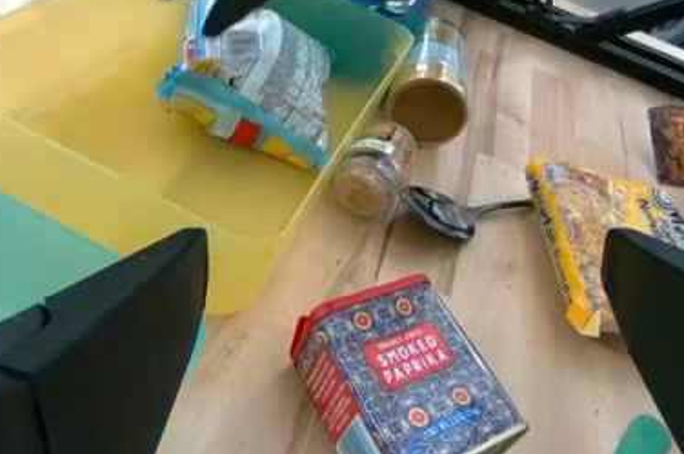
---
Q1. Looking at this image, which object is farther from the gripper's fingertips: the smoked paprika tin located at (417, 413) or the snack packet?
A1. the snack packet

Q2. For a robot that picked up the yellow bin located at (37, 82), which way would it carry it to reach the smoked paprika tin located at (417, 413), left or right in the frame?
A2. right

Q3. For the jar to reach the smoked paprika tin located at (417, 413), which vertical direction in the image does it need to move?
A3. down

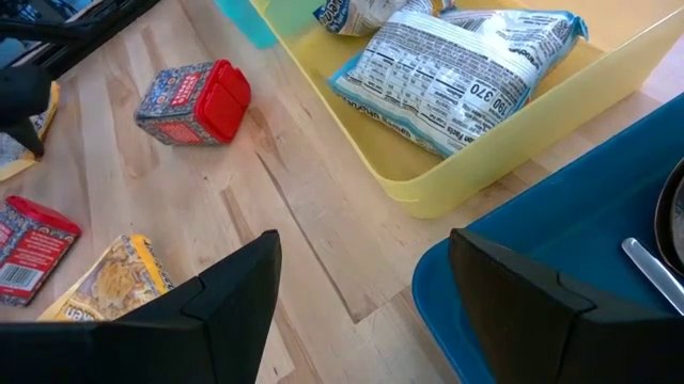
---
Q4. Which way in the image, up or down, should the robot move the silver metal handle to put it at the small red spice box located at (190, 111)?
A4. up

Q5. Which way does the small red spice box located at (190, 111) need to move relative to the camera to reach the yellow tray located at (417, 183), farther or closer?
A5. closer

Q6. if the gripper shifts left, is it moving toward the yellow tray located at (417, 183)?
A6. nope

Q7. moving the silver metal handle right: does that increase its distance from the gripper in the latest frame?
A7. yep

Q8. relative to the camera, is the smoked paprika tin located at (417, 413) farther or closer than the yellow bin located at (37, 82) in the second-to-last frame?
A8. closer

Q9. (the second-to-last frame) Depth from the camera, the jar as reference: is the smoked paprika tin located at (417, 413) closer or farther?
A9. closer

